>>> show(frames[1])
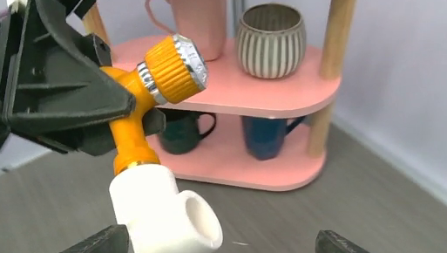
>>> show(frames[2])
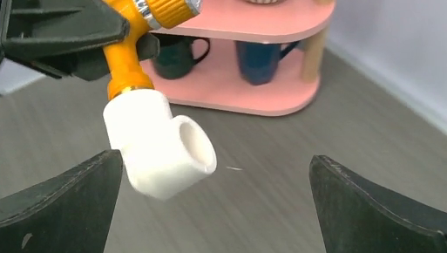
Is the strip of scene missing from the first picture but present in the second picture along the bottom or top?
Bottom
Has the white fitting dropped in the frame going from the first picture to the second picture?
No
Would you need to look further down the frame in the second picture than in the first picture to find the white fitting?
No
